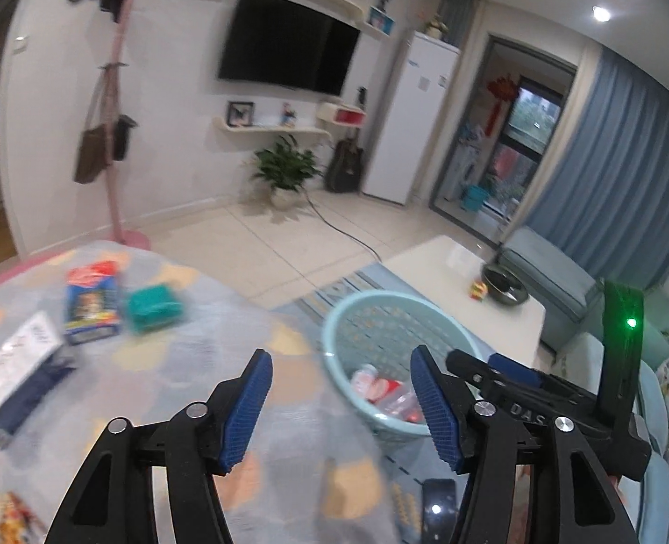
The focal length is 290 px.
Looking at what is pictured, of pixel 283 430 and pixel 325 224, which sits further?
pixel 325 224

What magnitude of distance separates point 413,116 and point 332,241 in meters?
1.415

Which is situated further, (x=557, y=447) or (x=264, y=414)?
(x=264, y=414)

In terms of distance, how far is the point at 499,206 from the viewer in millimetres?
3586

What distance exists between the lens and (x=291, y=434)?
0.189 meters

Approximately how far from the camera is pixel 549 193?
1.980 m

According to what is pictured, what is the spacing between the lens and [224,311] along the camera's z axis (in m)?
0.261

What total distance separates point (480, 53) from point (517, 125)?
1583 millimetres

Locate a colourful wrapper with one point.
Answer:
(16, 528)

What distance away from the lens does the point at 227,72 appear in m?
1.293

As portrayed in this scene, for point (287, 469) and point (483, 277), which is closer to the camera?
point (287, 469)

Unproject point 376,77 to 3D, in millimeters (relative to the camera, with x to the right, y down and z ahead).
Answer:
(373, -1798, 2189)

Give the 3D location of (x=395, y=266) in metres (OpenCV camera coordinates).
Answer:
(0.230, -0.021, 1.064)

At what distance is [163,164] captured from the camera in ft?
4.643

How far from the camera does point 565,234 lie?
197.0cm

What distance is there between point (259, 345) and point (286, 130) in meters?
1.921

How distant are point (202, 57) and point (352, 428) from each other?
1.820 meters

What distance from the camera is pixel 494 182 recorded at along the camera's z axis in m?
3.602
